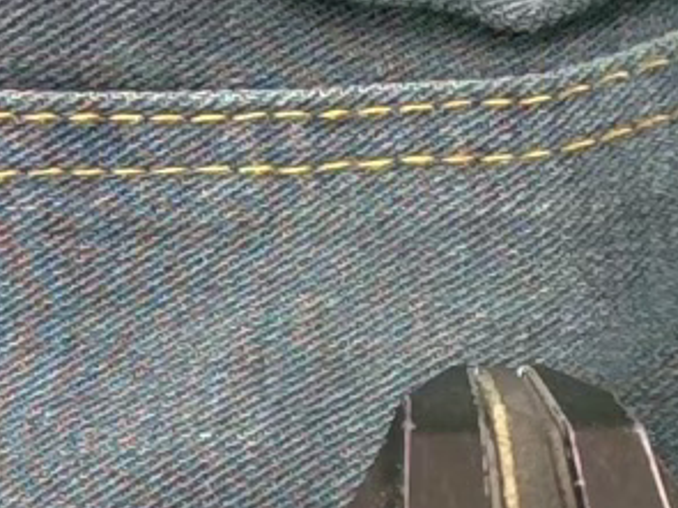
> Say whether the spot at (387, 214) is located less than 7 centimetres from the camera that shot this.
no
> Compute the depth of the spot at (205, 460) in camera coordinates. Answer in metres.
roughly 0.099 metres
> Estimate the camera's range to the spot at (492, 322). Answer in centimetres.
roughly 10.1 centimetres
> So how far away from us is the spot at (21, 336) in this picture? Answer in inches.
roughly 4.1 inches
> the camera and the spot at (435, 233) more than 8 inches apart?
no
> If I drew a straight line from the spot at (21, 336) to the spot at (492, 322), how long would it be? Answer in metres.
roughly 0.052 metres
